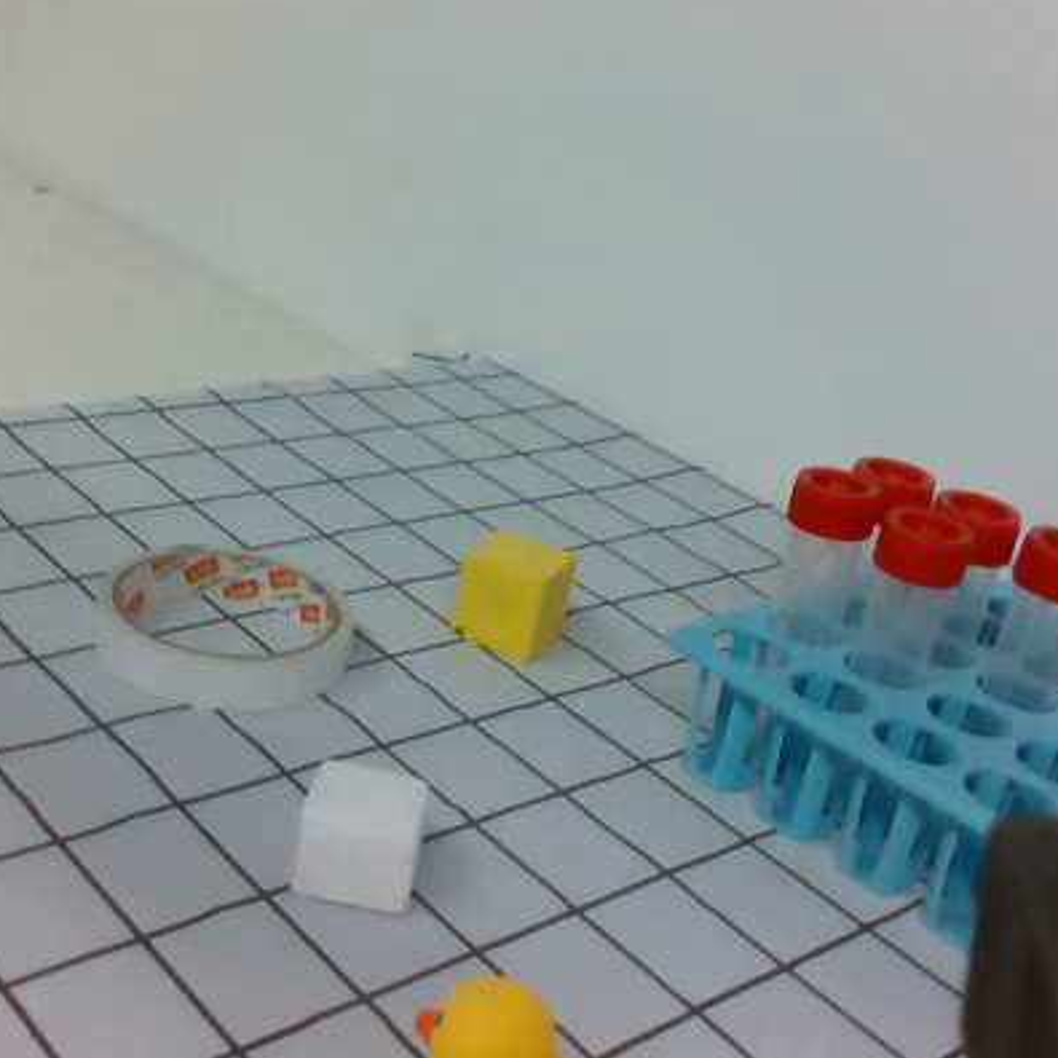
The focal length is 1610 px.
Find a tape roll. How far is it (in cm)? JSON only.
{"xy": [162, 633], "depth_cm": 58.8}
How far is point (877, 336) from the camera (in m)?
0.769
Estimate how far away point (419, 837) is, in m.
0.453
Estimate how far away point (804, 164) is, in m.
0.782
